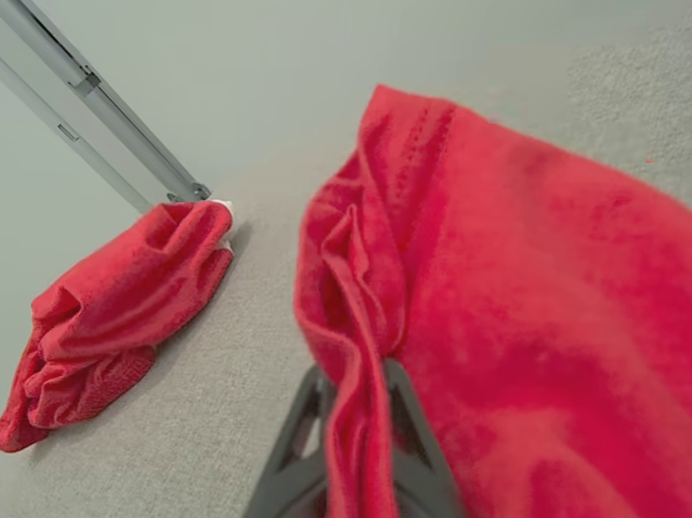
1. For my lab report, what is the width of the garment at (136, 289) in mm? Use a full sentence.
Measured across, the garment at (136, 289) comes to 77 mm.
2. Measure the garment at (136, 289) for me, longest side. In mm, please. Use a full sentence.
Physically, the garment at (136, 289) is about 195 mm in length.
